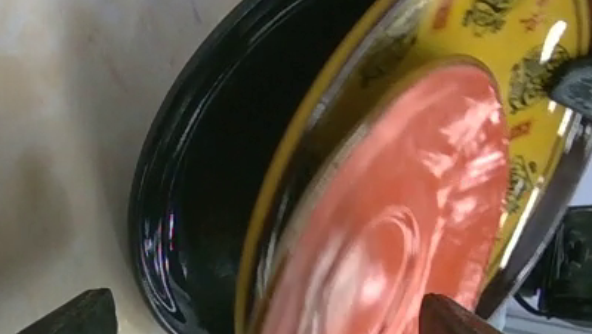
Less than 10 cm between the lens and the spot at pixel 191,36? No
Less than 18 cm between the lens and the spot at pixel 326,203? Yes
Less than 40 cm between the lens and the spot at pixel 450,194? Yes
